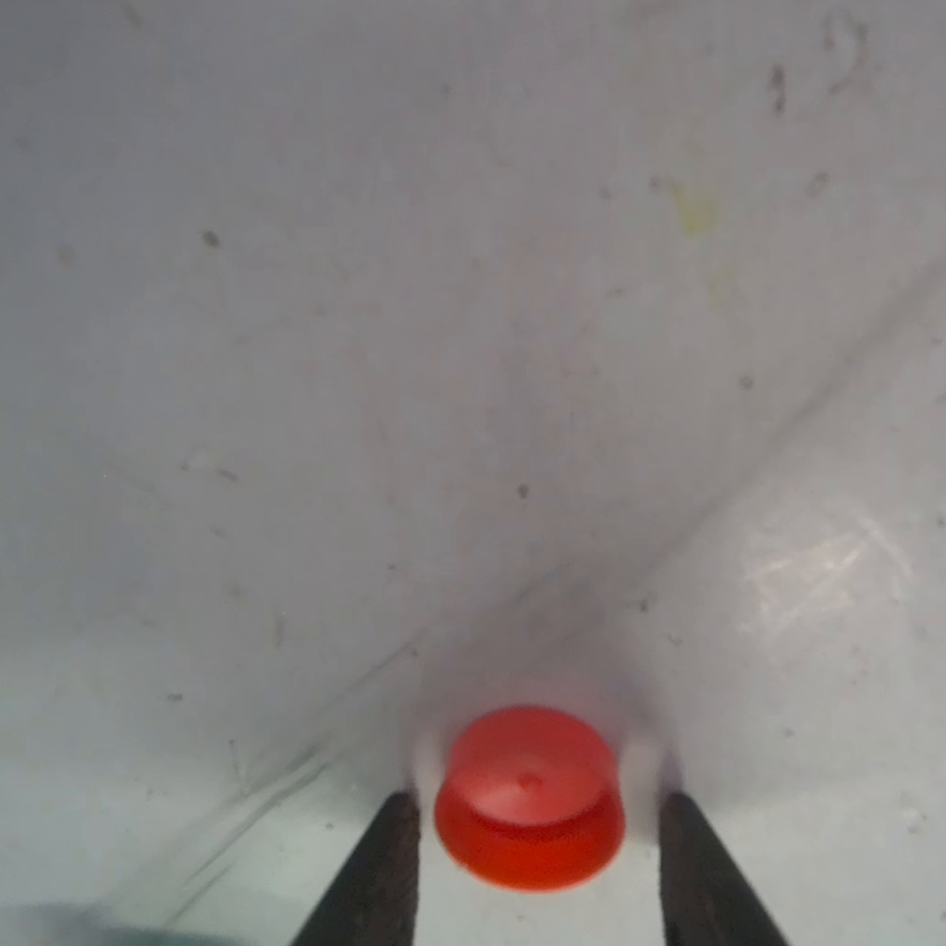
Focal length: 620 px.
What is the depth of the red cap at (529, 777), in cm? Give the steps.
True span: about 2.6 cm
Opposite edges: (529, 706), (529, 890)
Apparent span = 890 - 706 = 184 px
Depth = focal length * true span / apparent span = 620 * 2.6 / 184 = 8.8 cm
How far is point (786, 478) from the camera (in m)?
0.074
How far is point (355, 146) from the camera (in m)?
0.062
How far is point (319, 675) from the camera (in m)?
0.088
